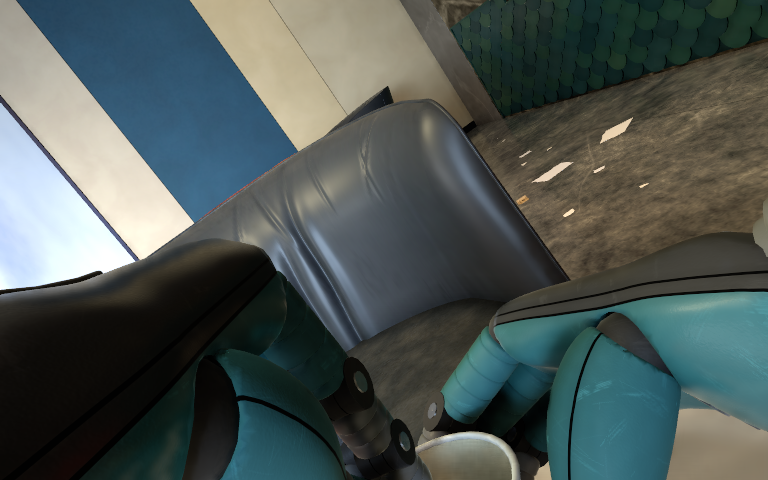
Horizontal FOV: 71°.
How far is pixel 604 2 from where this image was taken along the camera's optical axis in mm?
2746

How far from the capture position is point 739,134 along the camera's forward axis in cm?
167.2

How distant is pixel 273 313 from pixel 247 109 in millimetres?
4516

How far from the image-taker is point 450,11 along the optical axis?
3.94 meters

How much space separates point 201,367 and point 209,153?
179.53 inches

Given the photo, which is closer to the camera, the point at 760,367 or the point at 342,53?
the point at 760,367

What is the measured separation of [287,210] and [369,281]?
0.622 ft

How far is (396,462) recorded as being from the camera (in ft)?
0.52

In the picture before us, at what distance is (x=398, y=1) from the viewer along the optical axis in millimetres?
4448

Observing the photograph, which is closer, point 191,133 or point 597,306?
point 597,306

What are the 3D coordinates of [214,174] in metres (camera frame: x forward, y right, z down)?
(4.400, -1.391, -0.538)

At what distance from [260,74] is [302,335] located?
4525mm

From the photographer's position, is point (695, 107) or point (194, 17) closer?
point (695, 107)

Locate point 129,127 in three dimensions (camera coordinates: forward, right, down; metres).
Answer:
(4.232, -2.009, -0.888)

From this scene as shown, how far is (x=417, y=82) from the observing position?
15.021ft

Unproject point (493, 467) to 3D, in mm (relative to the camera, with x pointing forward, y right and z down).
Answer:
(185, 38, 78)

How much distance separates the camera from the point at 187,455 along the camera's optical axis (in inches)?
3.11

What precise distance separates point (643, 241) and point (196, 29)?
387.1cm

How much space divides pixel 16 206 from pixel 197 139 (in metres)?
1.47

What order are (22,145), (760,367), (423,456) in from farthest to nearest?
(22,145)
(423,456)
(760,367)

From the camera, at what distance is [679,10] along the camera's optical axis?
2.43 metres

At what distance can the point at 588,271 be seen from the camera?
151.8cm

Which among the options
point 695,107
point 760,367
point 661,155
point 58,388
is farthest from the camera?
point 695,107
